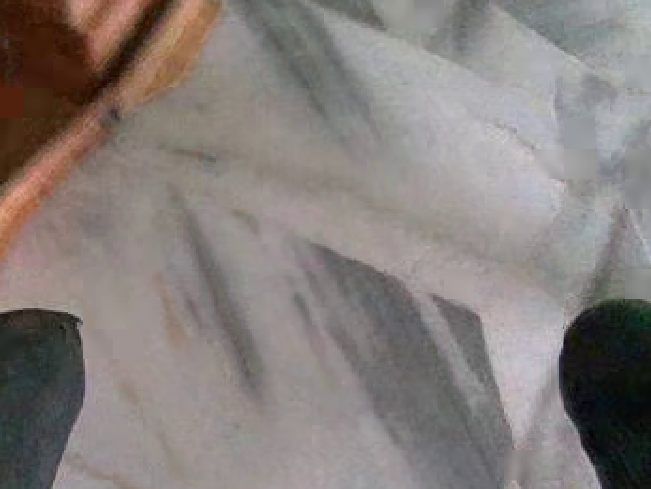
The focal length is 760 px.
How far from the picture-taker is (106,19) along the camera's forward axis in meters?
0.776

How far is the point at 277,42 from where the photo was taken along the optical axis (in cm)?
95.9

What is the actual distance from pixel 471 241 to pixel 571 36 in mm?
357

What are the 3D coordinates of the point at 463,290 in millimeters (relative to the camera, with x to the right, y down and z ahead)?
(153, 52, 867)

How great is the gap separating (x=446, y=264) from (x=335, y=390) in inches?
7.98

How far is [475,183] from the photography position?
932 mm

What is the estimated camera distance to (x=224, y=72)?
0.926 m

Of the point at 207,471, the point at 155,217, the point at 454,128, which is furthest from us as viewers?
the point at 454,128

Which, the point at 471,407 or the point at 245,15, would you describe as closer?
the point at 471,407

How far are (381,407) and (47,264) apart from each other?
0.376 m

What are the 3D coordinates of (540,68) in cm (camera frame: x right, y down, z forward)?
(27.6, -22.6, 102.8)

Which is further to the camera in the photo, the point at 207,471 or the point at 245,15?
the point at 245,15

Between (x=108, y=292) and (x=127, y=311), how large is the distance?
0.094 ft

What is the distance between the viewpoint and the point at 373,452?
0.762m

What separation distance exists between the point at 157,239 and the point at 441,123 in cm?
38.0

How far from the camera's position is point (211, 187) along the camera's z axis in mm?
858

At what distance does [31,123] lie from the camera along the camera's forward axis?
0.828m

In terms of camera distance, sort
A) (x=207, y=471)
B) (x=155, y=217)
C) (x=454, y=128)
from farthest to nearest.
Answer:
(x=454, y=128) → (x=155, y=217) → (x=207, y=471)

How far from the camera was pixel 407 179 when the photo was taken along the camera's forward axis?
3.002 ft

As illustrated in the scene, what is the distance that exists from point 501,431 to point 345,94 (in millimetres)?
434

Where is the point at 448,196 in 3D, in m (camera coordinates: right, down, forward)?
(0.143, -0.056, 0.917)

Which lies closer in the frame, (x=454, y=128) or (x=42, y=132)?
(x=42, y=132)

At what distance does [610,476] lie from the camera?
93mm
